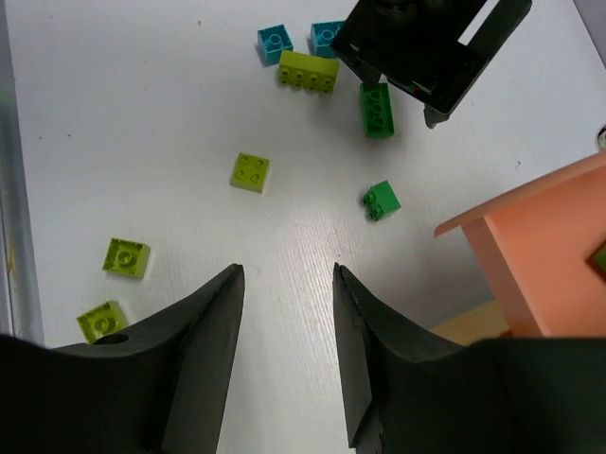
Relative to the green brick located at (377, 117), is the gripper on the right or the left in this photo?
left
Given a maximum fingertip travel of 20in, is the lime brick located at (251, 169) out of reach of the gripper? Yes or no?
No
